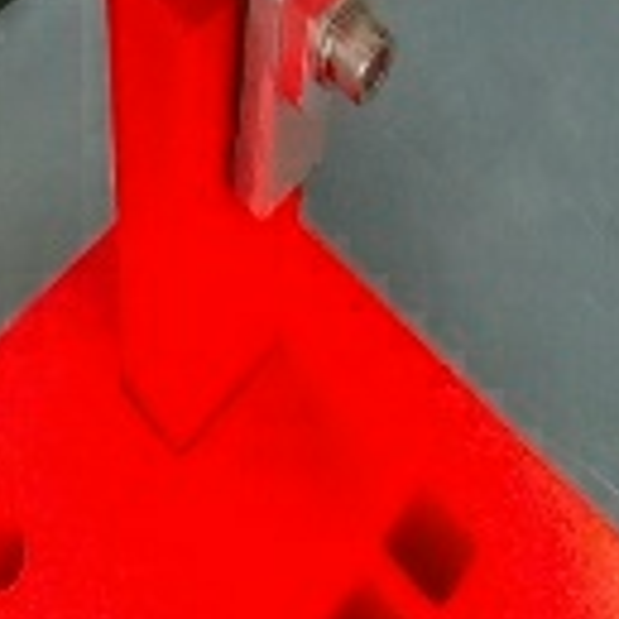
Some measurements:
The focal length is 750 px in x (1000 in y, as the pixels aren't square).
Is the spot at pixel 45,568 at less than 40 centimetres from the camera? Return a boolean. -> True
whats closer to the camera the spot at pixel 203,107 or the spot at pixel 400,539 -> The spot at pixel 203,107
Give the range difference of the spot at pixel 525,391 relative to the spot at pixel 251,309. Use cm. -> 9.0 centimetres
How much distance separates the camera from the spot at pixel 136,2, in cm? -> 12.6 centimetres
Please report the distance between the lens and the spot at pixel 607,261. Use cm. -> 30.9 centimetres
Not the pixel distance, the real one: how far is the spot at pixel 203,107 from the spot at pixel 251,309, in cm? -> 5.9 centimetres
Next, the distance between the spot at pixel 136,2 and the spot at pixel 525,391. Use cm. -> 19.3 centimetres
